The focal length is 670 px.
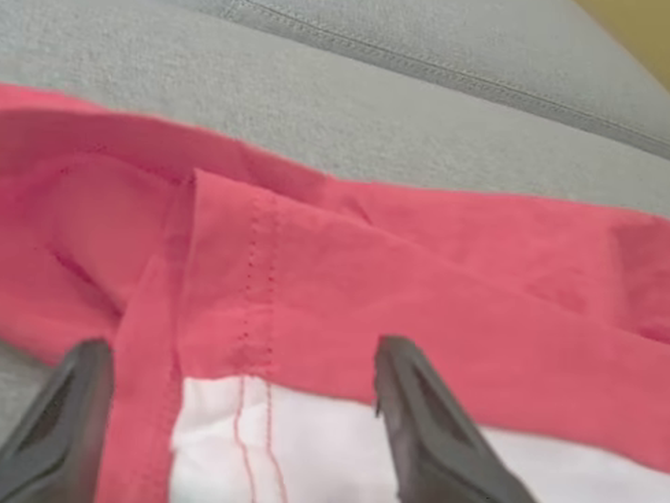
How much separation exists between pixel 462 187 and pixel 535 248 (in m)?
0.07

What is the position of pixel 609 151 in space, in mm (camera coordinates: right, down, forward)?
(152, -55, 402)

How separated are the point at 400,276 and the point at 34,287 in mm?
79

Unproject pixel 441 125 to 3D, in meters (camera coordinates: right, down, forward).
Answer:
(0.047, -0.056, 0.314)

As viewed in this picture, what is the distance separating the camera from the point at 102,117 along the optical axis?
0.439 ft

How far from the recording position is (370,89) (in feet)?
1.05

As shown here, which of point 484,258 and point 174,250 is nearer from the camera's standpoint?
point 174,250

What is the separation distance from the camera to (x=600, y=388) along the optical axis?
15.4 cm

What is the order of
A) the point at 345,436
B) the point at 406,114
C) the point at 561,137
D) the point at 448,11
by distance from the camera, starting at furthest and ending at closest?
1. the point at 448,11
2. the point at 561,137
3. the point at 406,114
4. the point at 345,436

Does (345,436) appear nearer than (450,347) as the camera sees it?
Yes

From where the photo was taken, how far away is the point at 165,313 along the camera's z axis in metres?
0.13

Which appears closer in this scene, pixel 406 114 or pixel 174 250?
pixel 174 250

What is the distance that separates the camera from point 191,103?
22.9 centimetres

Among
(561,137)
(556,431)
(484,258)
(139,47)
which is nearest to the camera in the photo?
(556,431)

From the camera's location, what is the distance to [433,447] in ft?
0.27

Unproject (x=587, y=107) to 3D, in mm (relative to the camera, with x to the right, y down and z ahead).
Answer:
(219, -125, 632)

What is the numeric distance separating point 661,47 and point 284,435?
2.929 ft

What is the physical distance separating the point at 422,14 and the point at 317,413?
516 mm

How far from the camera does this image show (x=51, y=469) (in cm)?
7.3

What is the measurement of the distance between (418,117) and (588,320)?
165 mm

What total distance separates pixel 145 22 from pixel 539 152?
0.19 m

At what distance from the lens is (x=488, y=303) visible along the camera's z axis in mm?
157

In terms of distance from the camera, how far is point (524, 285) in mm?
184
